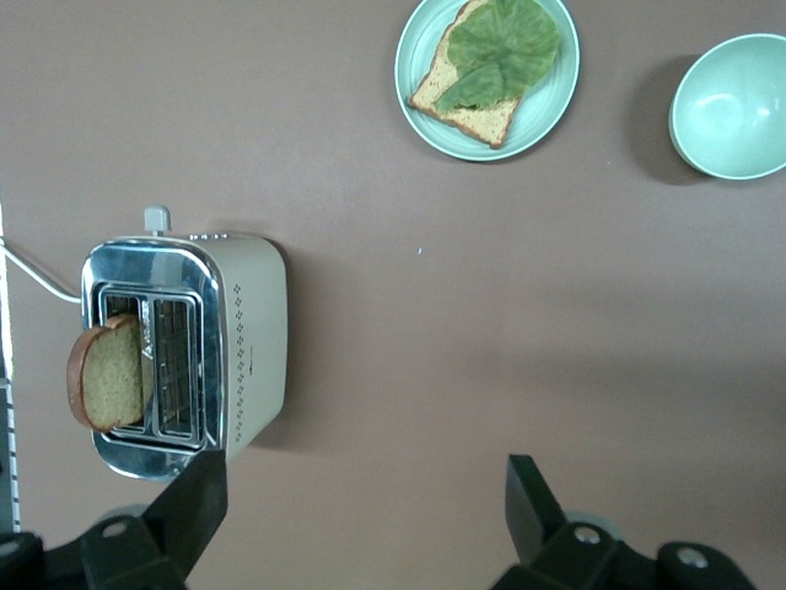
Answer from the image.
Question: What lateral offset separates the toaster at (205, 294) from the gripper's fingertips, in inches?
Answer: 6.6 in left

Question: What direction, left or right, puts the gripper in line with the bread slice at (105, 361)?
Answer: left

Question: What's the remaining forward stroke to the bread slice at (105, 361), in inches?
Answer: 10.8 in

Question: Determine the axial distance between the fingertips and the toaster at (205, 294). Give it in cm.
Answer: 28.0 cm

